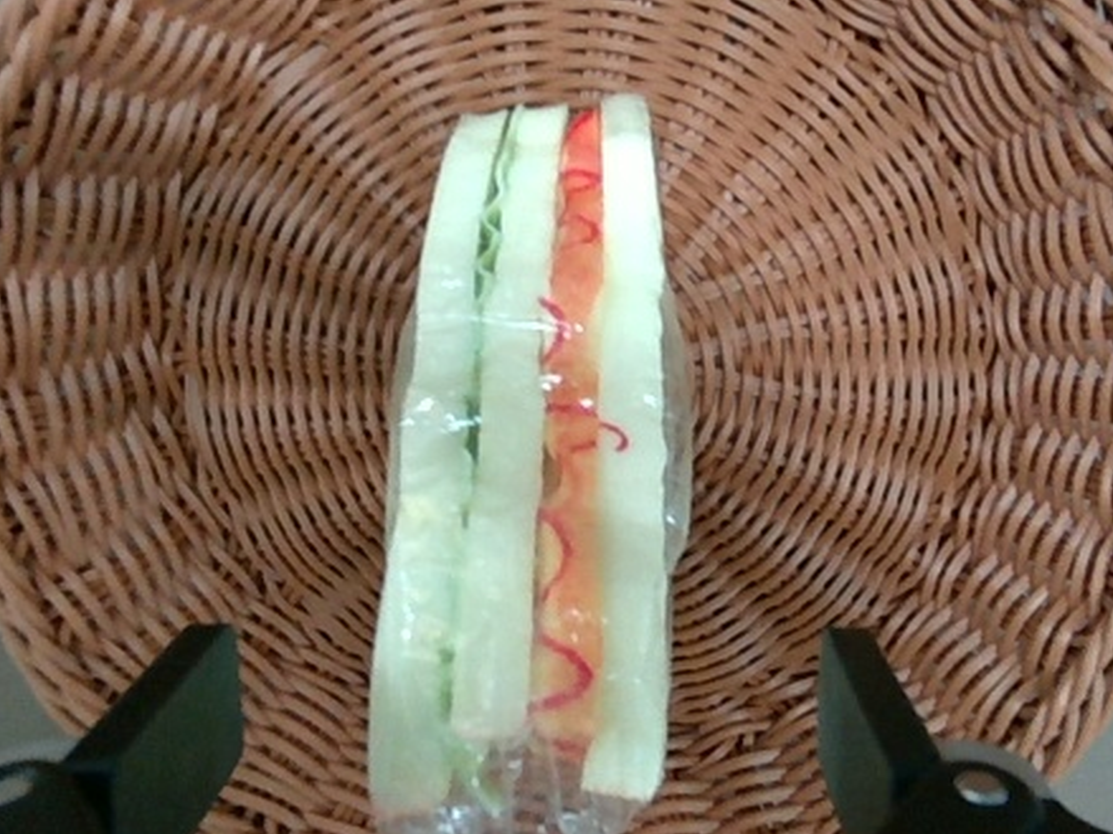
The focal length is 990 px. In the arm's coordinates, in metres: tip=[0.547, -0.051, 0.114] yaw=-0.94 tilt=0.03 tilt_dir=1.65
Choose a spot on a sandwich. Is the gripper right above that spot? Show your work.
Sandwich: at (528, 518)
Going straight down, the gripper lands at: (537, 642)
Error right in the picture ≈ -0.003 m
Error up in the picture ≈ 0.018 m
Picture right, in the arm's axes = (cos(yaw), sin(yaw)) = (cos(-0.94), sin(-0.94)) = (0.590, -0.808)
Picture up, in the arm's axes = (-sin(yaw), cos(yaw)) = (0.808, 0.590)
Move = error right × picture right + error up × picture up = -0.003 × (0.590, -0.808) + 0.018 × (0.808, 0.590) = (0.013, 0.013) m
Goal = tip + move = (0.547, -0.051) + (0.013, 0.013) = (0.560, -0.038) m
Distance to move = √(0.013² + 0.013²) = 0.018 m
Lined up (within 0.02 m)? 0.018 < 0.02, so yes
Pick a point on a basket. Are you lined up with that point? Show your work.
Basket: at (944, 214)
Going straight down, the gripper lands at: (537, 642)
Error right in the picture ≈ 0.095 m
Error up in the picture ≈ 0.067 m
Picture right, in the arm's axes = (cos(yaw), sin(yaw)) = (cos(-0.94), sin(-0.94)) = (0.590, -0.808)
Picture up, in the arm's axes = (-sin(yaw), cos(yaw)) = (0.808, 0.590)
Move = error right × picture right + error up × picture up = 0.095 × (0.590, -0.808) + 0.067 × (0.808, 0.590) = (0.110, -0.037) m
Goal = tip + move = (0.547, -0.051) + (0.110, -0.037) = (0.657, -0.088) m
Distance to move = √(0.110² + (-0.037)²) = 0.116 m
Lined up (within 0.02 m)? 0.116 ≥ 0.02, so no
